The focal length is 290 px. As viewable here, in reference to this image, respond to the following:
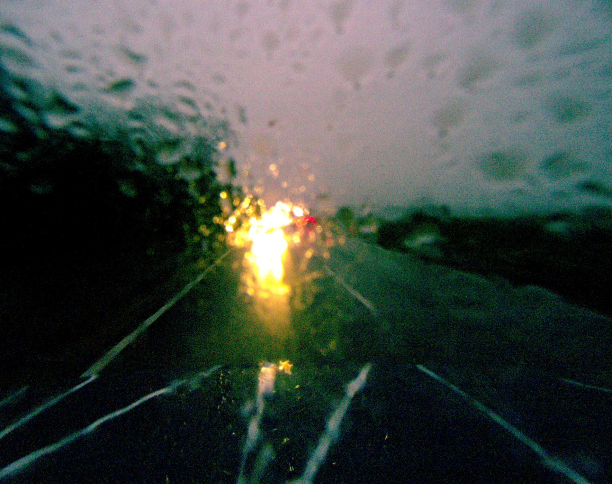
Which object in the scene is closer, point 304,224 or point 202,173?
point 202,173

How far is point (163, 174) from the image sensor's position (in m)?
16.5

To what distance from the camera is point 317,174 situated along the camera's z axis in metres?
2.52

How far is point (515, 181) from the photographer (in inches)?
76.1

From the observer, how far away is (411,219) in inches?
774

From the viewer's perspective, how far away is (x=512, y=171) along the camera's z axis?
7.83 ft

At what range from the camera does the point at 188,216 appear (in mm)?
28273

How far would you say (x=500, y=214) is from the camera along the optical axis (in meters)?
2.23

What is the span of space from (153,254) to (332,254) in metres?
8.48

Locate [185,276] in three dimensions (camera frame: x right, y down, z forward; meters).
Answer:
(-3.67, 1.04, 8.55)

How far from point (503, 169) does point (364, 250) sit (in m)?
11.8

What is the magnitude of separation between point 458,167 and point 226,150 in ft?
83.2

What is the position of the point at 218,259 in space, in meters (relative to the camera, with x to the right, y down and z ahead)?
(-3.31, 0.68, 10.70)

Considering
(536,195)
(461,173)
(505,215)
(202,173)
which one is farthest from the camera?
(202,173)

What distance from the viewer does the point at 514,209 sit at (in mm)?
2193

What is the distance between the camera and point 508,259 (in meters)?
18.3

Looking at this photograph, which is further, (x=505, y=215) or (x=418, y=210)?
(x=418, y=210)

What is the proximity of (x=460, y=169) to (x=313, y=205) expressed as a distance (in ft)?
3.81

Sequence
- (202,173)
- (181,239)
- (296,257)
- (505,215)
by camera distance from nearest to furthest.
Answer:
(505,215) → (296,257) → (181,239) → (202,173)

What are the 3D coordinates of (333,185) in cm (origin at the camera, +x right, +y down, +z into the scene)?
(22, -49, 257)

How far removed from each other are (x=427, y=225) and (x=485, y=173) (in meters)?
17.8

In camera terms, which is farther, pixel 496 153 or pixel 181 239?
pixel 181 239

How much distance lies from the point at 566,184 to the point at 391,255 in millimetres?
10788
